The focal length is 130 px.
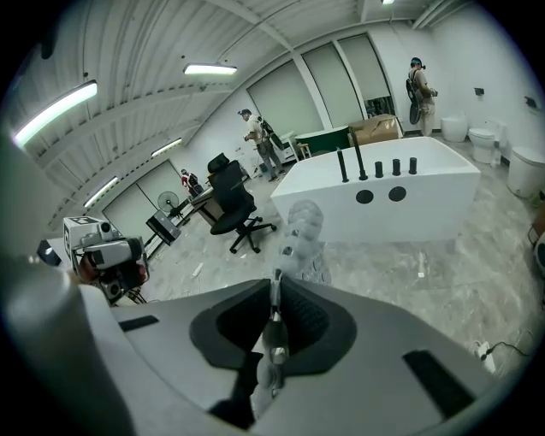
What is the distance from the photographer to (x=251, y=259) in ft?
4.641

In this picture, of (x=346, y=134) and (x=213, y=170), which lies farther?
(x=346, y=134)

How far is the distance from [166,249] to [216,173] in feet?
11.373

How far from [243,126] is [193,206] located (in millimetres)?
2932

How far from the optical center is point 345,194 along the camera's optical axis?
2.388ft

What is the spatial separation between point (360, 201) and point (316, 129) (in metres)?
3.163

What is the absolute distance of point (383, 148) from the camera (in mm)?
776

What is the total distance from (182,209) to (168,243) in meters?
1.782

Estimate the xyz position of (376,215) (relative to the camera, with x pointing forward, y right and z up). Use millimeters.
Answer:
(709, 684, 13)

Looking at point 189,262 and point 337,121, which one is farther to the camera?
point 337,121

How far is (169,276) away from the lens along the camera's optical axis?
1978mm

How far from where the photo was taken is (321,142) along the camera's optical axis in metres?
2.407

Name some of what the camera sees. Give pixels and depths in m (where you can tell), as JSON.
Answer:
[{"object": "mat", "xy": [300, 238]}, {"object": "tub", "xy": [383, 203], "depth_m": 0.634}]

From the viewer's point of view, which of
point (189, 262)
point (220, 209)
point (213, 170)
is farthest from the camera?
point (189, 262)

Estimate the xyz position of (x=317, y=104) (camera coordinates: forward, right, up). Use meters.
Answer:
(2.394, 1.074, 2.717)

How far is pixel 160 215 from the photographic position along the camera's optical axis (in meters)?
3.229

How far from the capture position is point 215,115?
3428 millimetres

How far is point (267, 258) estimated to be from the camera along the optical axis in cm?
131.2
